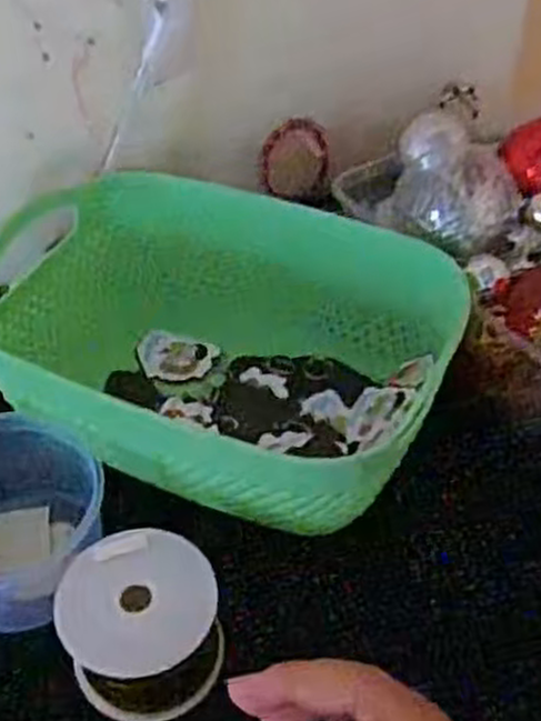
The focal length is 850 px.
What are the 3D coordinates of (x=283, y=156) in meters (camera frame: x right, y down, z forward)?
(0.008, -0.138, 0.582)

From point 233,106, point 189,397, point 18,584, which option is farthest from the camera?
point 233,106

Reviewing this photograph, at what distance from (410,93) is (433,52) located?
0.030 metres

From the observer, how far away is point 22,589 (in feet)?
1.322

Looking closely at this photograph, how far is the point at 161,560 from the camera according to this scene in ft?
1.175

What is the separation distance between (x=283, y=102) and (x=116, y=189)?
145 millimetres

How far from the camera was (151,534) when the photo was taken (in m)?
0.367

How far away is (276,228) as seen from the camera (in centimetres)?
48.4

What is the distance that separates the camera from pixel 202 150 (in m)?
0.549

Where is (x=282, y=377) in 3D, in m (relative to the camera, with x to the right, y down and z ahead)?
(0.007, 0.010, 0.487)

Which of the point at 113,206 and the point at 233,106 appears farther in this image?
the point at 233,106

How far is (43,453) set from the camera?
43.8 centimetres

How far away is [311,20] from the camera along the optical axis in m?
0.545

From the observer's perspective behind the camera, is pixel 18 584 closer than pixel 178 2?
Yes

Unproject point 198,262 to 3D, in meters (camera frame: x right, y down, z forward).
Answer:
(-0.043, -0.058, 0.503)

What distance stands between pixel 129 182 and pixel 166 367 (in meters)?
0.109

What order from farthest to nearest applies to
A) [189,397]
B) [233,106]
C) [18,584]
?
1. [233,106]
2. [189,397]
3. [18,584]

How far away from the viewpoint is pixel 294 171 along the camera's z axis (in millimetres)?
588

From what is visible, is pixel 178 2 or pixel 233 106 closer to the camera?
pixel 178 2

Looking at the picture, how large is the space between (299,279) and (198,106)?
133mm

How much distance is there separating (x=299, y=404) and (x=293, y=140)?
20.3 centimetres

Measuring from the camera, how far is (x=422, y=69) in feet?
1.947

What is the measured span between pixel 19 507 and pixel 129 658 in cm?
12.8
